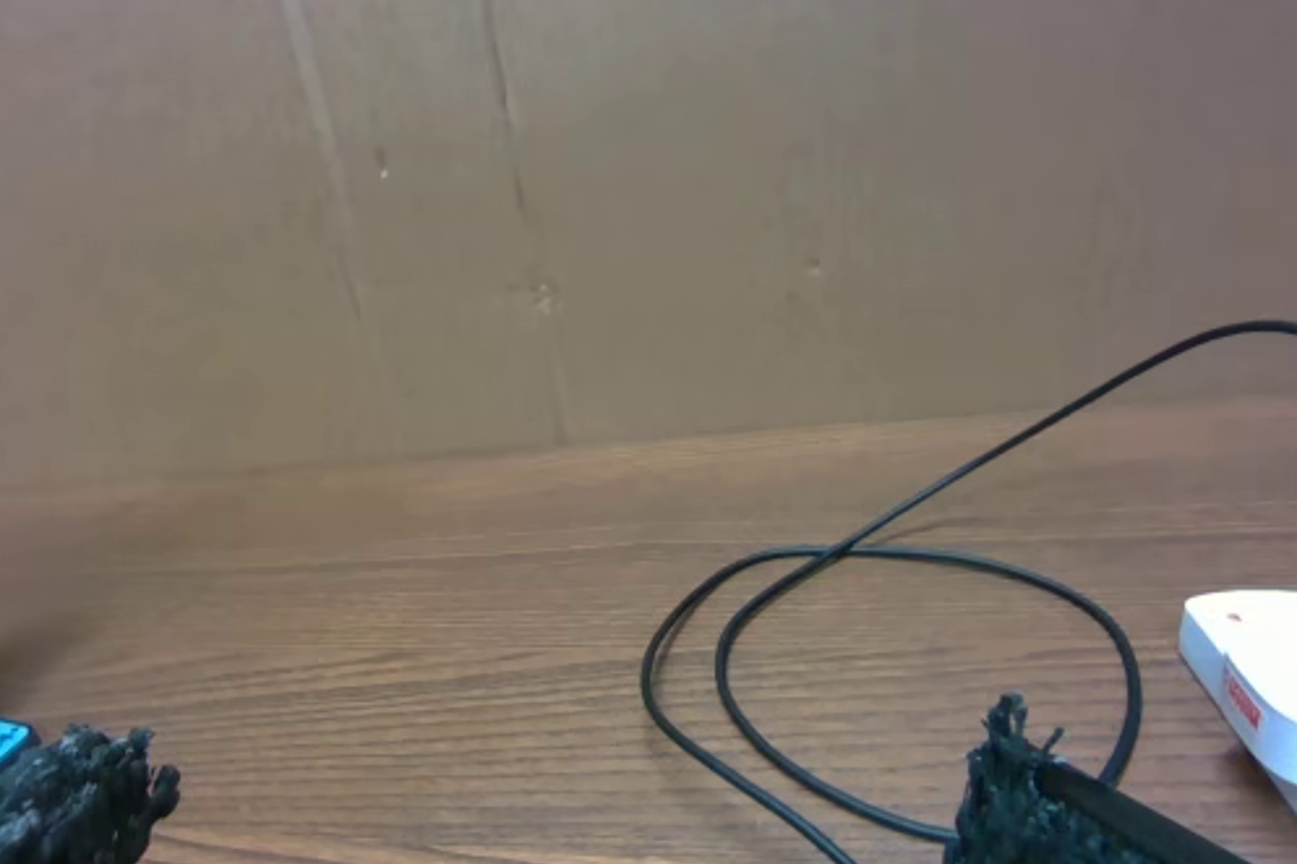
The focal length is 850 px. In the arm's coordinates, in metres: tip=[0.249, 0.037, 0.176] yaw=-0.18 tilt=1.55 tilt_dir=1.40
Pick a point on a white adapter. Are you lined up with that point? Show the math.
White adapter: at (1290, 653)
Spot straight below the gripper: below the picture
Error right in the picture ≈ 0.217 m
Error up in the picture ≈ 0.154 m
Picture right, in the arm's axes = (cos(yaw), sin(yaw)) = (cos(-0.18), sin(-0.18)) = (0.984, -0.179)
Picture up, in the arm's axes = (-sin(yaw), cos(yaw)) = (0.179, 0.984)
Move = error right × picture right + error up × picture up = 0.217 × (0.984, -0.179) + 0.154 × (0.179, 0.984) = (0.241, 0.113) m
New position = tip + move = (0.249, 0.037) + (0.241, 0.113) = (0.490, 0.150) m
Length of the move = √(0.241² + 0.113²) = 0.266 m
Lined up (within 0.02 m)? 0.266 ≥ 0.02, so no
